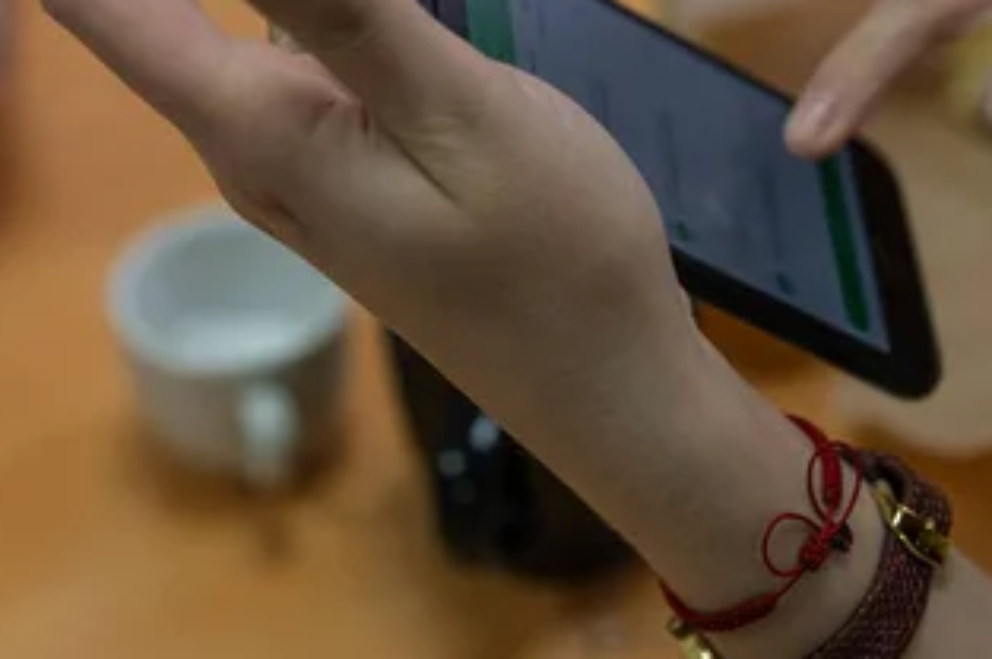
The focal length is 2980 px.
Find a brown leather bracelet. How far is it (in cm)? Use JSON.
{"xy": [860, 628], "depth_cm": 59.4}
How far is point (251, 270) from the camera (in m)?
0.775
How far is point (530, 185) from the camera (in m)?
0.521
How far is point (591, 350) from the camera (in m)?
0.547
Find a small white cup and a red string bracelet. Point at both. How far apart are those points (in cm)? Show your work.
Small white cup: pixel (229, 346), depth ≈ 76.8 cm
Red string bracelet: pixel (812, 549), depth ≈ 58.6 cm
Difference in the image plane ≈ 14.4 cm
Depth difference = 76.8 − 58.6 = 18.2 cm
Distance = √(difference in the image plane² + depth difference²) = √(14.4² + 18.2²) = 23.2 cm
